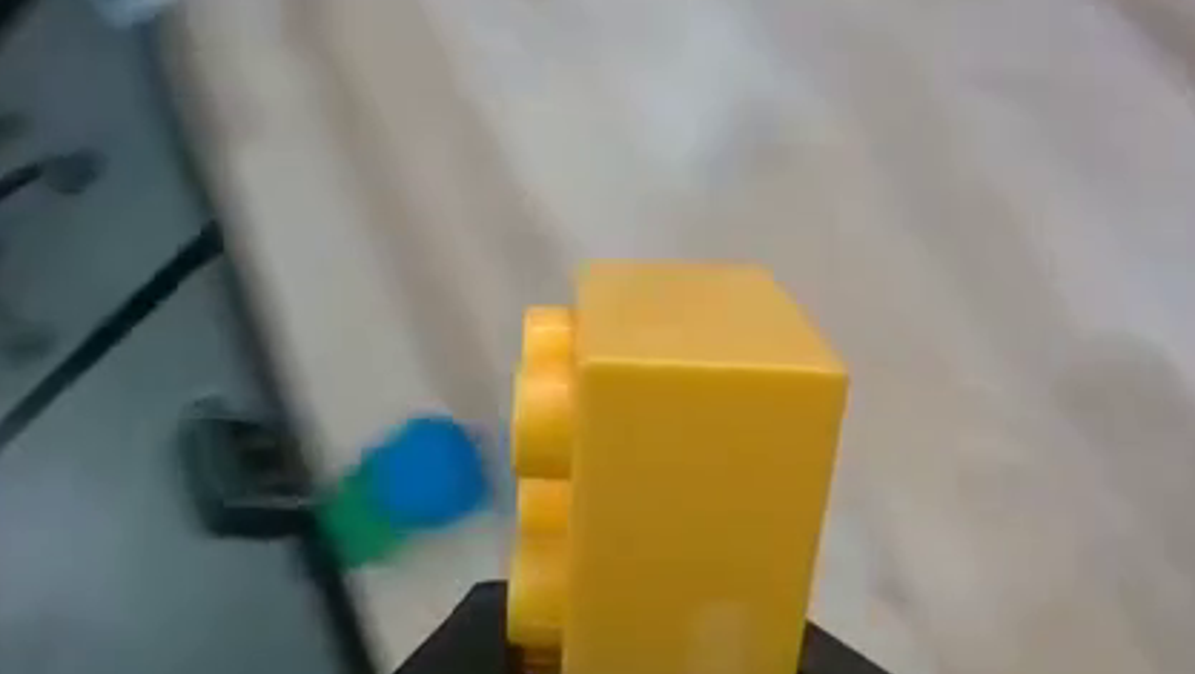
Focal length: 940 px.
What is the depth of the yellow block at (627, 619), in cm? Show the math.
Physical size ≈ 2.4 cm
Endpoints: (511, 614), (803, 627)
Apparent size = √((803 − 511)² + (627 − 614)²) = 292 px
Depth = focal length × physical size / apparent size = 940 × 2.4 / 292 = 7.7 cm
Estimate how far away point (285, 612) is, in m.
0.377
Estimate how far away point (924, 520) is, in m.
0.260
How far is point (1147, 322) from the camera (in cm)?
23.8
